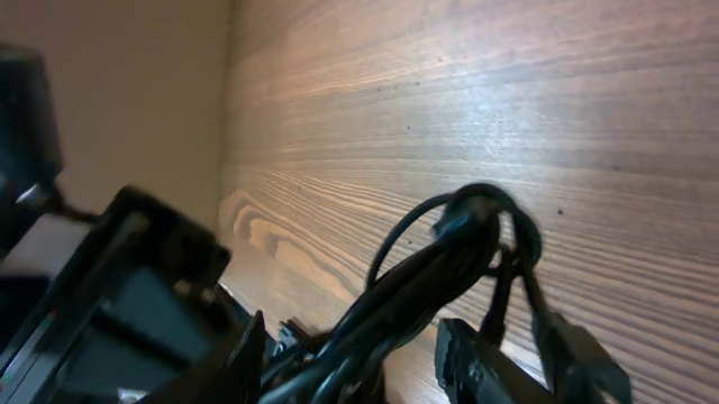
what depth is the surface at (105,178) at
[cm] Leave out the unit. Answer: 74.2
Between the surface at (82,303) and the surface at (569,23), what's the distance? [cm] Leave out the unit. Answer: 32.9
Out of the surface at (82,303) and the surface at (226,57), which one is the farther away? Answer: surface at (226,57)
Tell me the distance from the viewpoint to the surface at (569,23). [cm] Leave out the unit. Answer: 25.8
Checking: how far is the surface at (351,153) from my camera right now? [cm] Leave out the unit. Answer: 46.3
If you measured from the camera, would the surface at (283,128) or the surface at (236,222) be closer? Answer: surface at (283,128)
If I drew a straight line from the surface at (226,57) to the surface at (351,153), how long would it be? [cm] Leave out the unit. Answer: 56.3
